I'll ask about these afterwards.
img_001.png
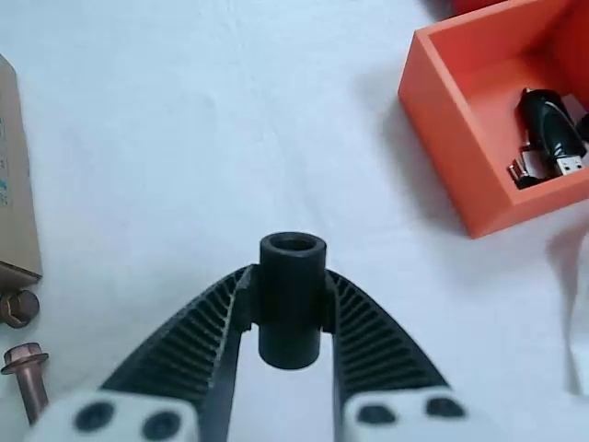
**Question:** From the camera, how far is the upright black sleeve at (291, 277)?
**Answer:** 12.2 cm

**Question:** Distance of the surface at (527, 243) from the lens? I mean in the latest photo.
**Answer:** 22.2 cm

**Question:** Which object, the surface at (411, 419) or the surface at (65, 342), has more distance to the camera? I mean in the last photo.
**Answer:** the surface at (65, 342)

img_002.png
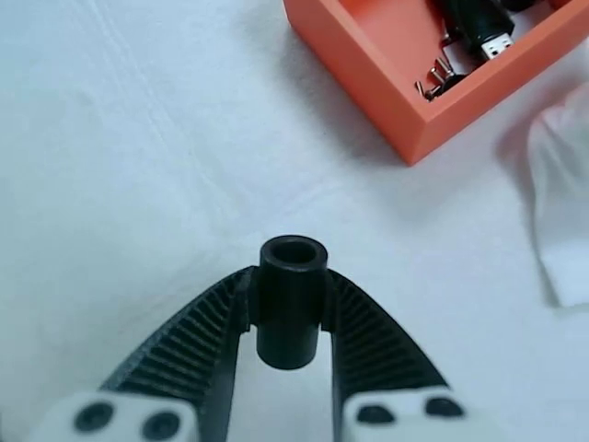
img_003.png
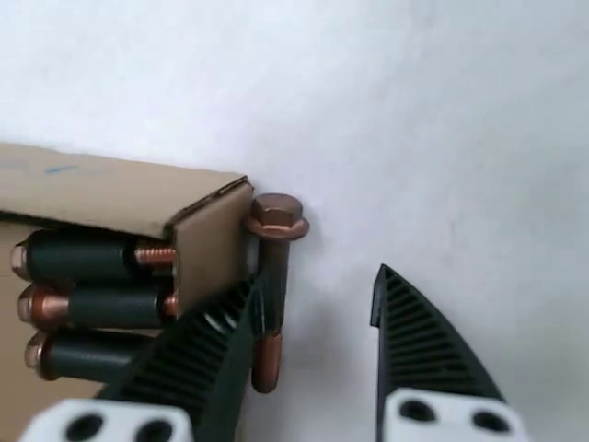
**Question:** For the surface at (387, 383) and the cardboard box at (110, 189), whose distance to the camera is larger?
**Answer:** the cardboard box at (110, 189)

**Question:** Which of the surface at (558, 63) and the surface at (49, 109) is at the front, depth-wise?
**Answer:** the surface at (558, 63)

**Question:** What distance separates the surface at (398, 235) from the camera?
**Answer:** 14.0 cm

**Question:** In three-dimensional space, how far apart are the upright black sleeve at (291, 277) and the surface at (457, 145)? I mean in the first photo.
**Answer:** 13.1 cm

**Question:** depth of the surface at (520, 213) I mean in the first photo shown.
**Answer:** 20.5 cm

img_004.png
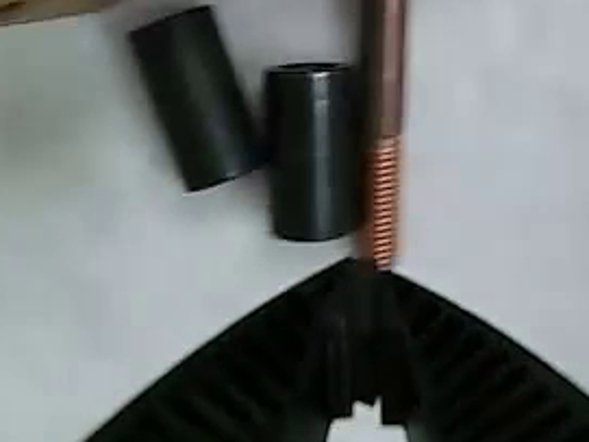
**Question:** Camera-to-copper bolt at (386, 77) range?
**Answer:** 19.9 cm

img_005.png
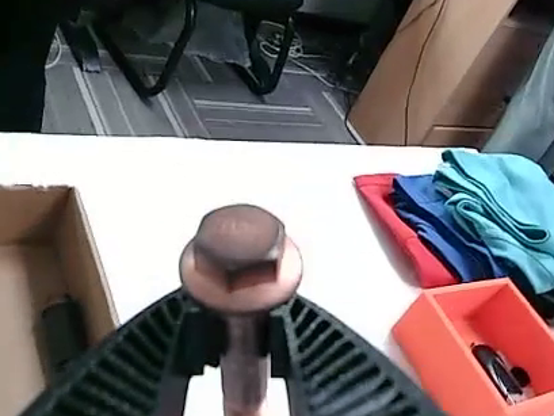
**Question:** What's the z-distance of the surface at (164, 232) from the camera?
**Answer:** 46.3 cm

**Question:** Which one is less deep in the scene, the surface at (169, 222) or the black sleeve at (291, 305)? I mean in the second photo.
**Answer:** the black sleeve at (291, 305)

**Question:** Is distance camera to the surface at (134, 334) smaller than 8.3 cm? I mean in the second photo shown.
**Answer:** no

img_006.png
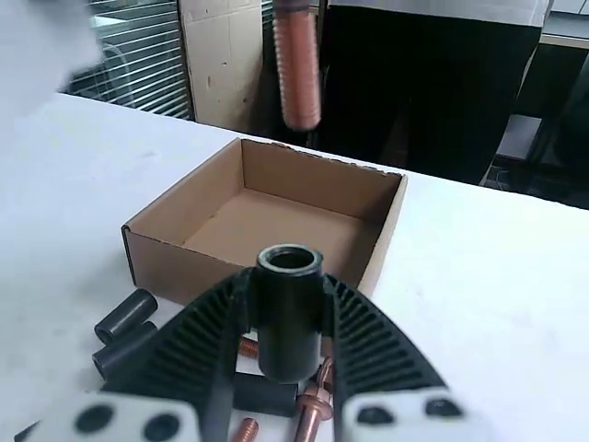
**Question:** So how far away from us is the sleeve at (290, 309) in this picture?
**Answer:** 11.8 cm

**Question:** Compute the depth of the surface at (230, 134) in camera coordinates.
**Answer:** 49.9 cm

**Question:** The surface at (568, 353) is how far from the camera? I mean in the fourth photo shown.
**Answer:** 21.5 cm

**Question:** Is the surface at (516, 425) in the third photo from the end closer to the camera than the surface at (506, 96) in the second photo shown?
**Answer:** yes

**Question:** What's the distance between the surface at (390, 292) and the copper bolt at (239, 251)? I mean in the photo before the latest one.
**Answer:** 42.3 cm

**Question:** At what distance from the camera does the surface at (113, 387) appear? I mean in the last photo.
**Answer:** 8.0 cm

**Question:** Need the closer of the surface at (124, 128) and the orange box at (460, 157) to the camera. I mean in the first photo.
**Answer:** the orange box at (460, 157)

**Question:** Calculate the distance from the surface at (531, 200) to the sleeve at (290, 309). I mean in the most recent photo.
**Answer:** 38.2 cm

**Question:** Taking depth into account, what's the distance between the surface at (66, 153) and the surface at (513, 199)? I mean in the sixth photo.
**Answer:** 45.9 cm

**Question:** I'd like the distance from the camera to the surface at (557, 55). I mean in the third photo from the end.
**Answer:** 20.1 cm

